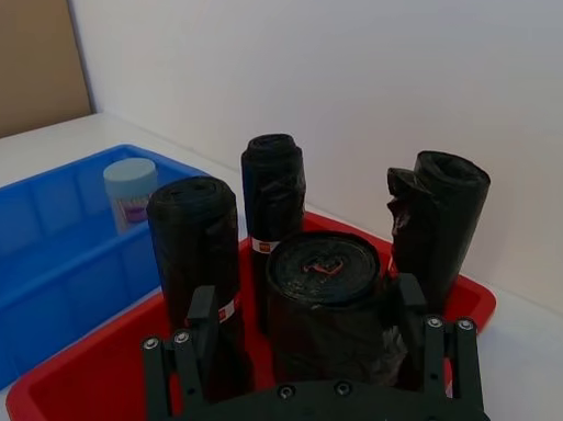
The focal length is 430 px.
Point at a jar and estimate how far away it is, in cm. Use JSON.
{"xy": [130, 192], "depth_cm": 41.1}
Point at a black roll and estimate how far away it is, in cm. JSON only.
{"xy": [325, 302], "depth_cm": 15.6}
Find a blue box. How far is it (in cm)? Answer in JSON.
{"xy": [23, 269], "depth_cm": 42.2}
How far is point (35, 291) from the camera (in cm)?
29.9
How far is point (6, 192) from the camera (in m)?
0.419
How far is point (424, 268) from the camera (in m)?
0.251
